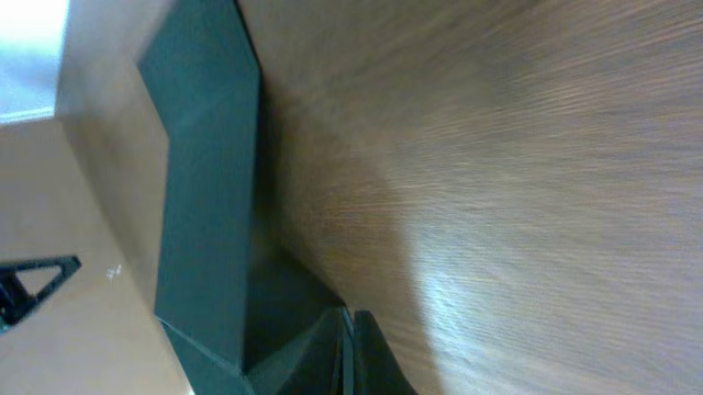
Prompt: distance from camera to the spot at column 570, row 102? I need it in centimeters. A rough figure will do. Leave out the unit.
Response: 11

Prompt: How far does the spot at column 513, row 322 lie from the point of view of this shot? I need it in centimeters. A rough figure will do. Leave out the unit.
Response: 16

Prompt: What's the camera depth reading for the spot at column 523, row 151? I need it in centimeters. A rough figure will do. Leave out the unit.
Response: 13

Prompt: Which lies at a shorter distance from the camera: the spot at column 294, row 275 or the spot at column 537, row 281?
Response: spot at column 537, row 281

